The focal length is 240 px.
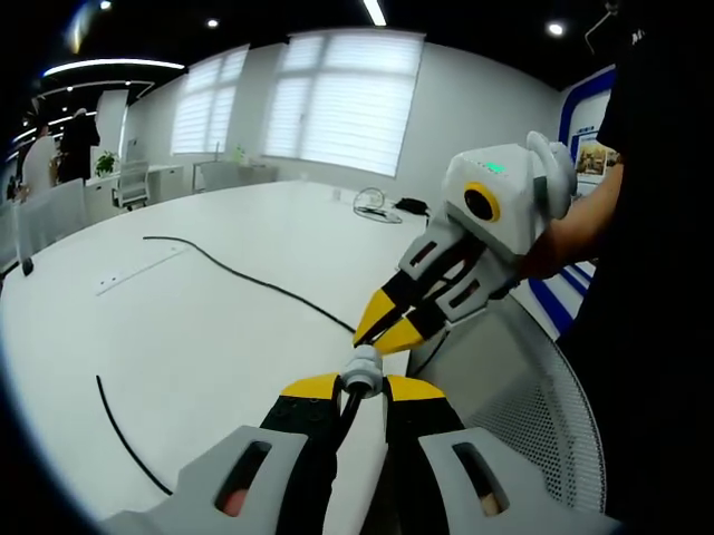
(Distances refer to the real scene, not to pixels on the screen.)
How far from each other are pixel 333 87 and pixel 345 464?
9.819 ft

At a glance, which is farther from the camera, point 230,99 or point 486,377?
point 230,99

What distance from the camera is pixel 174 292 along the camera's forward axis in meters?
0.343

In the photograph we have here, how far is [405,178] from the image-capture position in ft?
7.492

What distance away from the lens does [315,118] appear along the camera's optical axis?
2286 millimetres

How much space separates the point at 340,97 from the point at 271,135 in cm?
100.6

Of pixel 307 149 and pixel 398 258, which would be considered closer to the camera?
pixel 398 258

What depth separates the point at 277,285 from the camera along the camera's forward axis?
1.491 ft

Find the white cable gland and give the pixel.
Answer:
[359,370]

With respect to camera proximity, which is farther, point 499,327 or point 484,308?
point 499,327

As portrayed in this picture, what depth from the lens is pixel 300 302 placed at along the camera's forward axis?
16.67 inches

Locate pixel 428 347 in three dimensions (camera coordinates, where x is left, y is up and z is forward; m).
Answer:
(-0.108, -0.121, 0.349)

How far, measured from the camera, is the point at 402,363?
33.6 centimetres

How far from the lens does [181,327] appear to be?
0.282 meters

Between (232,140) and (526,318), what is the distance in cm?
371.5

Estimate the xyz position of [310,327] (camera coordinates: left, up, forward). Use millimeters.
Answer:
(81, -92, 370)

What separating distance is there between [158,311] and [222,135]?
3.611m

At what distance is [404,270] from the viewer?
18.6 centimetres
